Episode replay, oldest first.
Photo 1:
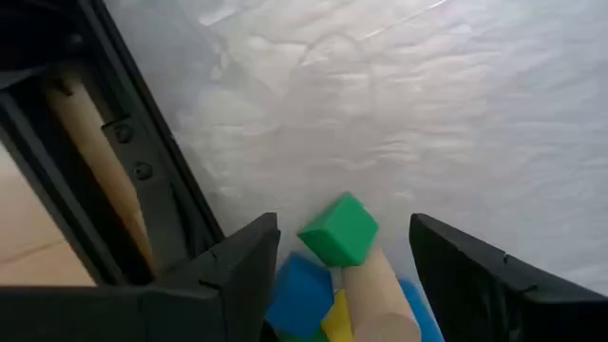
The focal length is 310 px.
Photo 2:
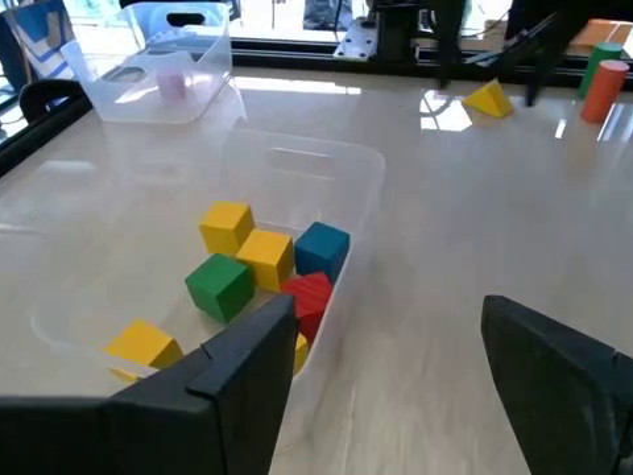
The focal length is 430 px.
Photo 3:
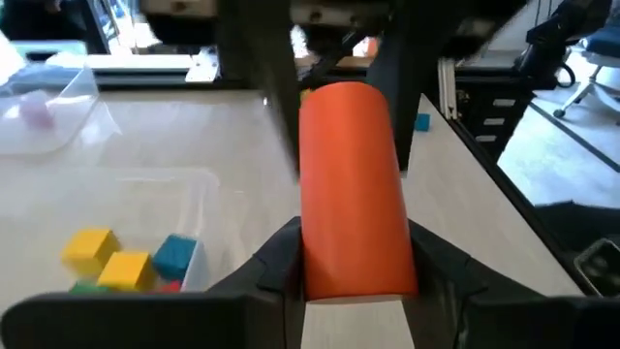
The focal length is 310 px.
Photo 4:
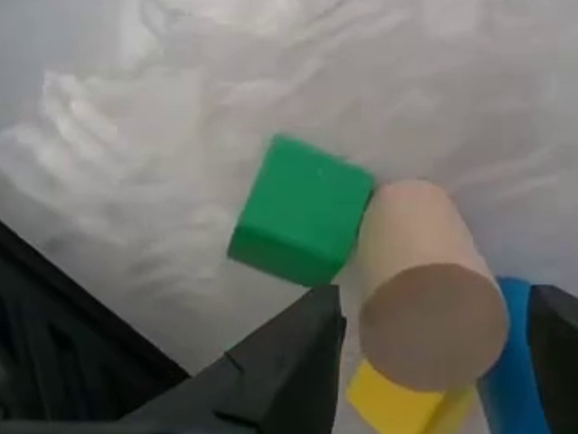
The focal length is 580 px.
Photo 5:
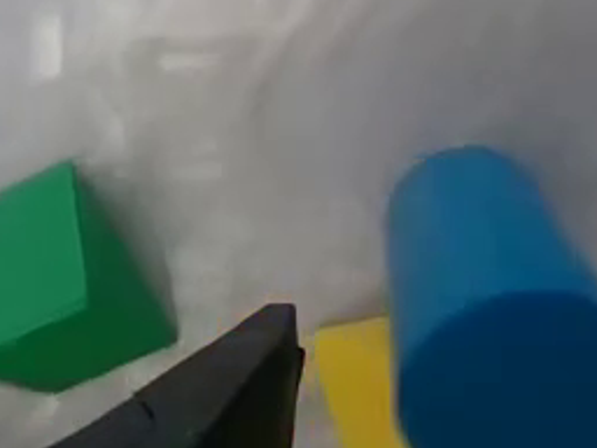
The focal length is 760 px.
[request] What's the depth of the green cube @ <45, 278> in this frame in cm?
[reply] 12.7 centimeters
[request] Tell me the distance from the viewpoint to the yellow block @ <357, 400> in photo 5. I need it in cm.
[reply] 14.3 centimeters
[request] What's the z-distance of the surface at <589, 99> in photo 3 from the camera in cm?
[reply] 229.4 centimeters
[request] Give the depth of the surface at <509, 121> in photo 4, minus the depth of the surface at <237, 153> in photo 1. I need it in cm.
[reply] -2.4 centimeters
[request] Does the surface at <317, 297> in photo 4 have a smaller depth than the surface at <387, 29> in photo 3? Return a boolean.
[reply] true
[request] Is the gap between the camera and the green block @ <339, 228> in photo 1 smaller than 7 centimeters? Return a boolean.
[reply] false
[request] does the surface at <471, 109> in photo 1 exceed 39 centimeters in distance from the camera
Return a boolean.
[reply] false
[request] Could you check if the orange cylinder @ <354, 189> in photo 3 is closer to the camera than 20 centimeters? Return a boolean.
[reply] true
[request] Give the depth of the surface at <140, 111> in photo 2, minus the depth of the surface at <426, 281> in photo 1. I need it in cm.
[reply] 41.3 centimeters
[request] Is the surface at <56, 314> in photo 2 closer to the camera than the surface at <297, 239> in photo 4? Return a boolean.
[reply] false
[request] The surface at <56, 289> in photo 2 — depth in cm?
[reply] 32.6 centimeters
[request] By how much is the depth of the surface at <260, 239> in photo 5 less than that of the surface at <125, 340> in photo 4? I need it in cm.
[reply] 3.9 centimeters
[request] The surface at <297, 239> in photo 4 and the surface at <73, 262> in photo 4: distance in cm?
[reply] 7.5 centimeters
